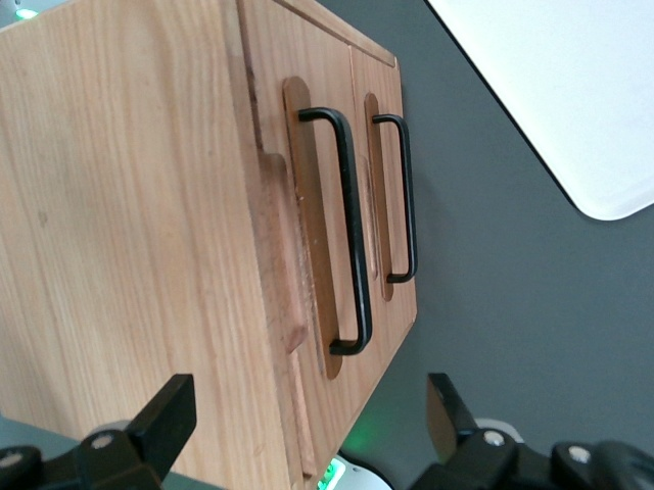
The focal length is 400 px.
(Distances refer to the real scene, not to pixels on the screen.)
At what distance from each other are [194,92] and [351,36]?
0.633 ft

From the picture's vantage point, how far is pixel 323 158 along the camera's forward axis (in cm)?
27.5

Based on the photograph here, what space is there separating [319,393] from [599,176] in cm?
37.3

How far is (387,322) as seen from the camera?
1.361ft

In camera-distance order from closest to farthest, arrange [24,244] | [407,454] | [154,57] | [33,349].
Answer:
[154,57]
[24,244]
[33,349]
[407,454]

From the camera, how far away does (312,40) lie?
0.28 metres

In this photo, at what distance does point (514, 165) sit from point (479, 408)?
13.04 inches

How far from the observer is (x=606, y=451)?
8.9cm

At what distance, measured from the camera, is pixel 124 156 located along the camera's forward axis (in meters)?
0.24

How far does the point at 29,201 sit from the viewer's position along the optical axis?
0.30 m

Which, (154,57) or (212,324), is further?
(212,324)

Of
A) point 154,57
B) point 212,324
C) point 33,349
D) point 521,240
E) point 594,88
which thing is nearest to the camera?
point 154,57

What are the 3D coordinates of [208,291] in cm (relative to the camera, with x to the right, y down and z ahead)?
(-7.4, 2.8, 23.8)

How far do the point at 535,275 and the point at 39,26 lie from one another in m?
0.51

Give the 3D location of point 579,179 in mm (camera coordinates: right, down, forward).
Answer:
(270, -72, 424)

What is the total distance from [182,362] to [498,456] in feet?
0.74

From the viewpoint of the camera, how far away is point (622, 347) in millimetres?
447

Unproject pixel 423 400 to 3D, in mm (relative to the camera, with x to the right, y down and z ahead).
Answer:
(135, 229, 577)

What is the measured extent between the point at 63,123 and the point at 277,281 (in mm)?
182

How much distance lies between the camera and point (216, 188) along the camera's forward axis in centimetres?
21.7

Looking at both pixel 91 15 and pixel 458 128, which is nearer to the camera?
pixel 91 15

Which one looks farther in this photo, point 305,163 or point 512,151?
point 512,151

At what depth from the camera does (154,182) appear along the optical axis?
236 millimetres
